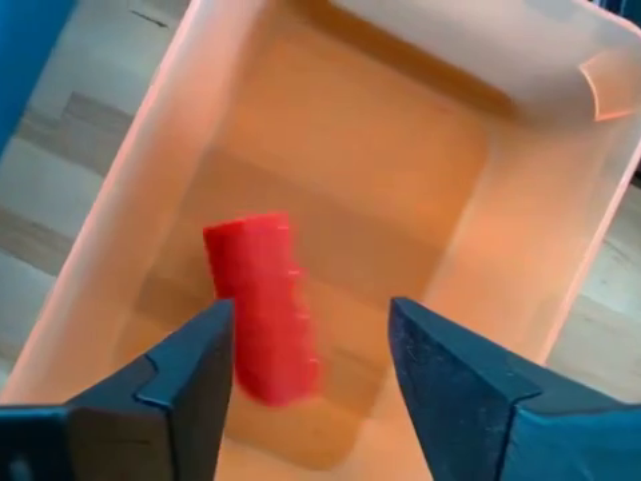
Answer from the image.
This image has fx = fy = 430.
The lateral correction needed for the orange bin at pixel 441,175 is to the right.
The forward offset of the orange bin at pixel 441,175 from the gripper's fingertips along the gripper's axis is 8 cm.
As shown by the wrist cam, the gripper reaches the orange bin at pixel 441,175 in aim by moving up.
Measured along the approach axis, the fingertips are short of the red block at pixel 265,310 by 3 cm.
